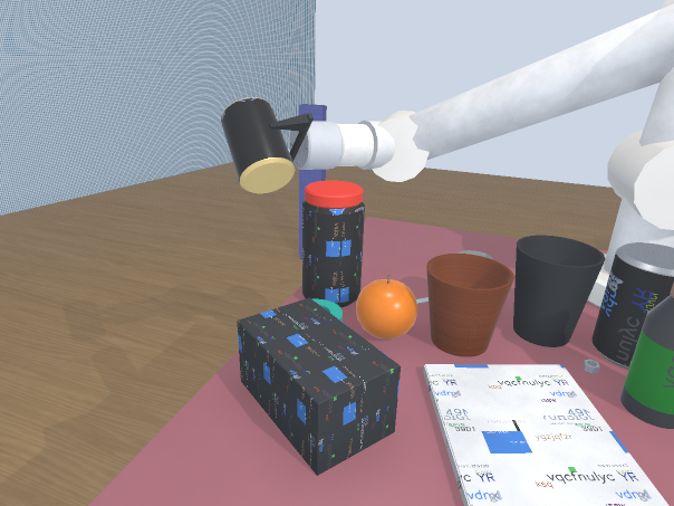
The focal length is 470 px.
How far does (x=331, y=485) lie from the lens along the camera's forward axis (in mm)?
335

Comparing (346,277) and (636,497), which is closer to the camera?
(636,497)

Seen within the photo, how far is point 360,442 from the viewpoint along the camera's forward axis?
1.177 ft

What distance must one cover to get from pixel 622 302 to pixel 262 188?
0.43 m

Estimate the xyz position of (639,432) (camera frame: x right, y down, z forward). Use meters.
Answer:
(0.247, 0.147, 0.389)

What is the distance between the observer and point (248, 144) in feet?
1.96

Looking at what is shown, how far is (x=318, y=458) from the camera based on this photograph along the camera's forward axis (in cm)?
33.5

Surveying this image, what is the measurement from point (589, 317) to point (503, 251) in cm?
19.6

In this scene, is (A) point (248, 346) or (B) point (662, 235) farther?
(B) point (662, 235)

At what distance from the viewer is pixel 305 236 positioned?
1.761 feet

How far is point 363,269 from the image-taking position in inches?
25.96

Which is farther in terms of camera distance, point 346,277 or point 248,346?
point 346,277

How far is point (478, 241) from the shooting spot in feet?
2.52

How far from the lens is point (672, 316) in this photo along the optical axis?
37.1 cm

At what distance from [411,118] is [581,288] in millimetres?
361

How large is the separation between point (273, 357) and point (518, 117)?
1.463 ft

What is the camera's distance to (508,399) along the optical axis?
408 mm

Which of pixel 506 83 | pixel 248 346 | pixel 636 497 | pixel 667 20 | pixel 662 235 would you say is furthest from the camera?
pixel 506 83

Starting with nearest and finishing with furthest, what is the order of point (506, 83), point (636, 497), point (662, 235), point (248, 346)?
1. point (636, 497)
2. point (248, 346)
3. point (662, 235)
4. point (506, 83)

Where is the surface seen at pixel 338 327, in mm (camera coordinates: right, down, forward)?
(1, 63, 400)

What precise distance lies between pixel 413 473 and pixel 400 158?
477mm

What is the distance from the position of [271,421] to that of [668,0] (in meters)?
0.60

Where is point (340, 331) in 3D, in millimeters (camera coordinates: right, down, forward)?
(3, 65, 396)
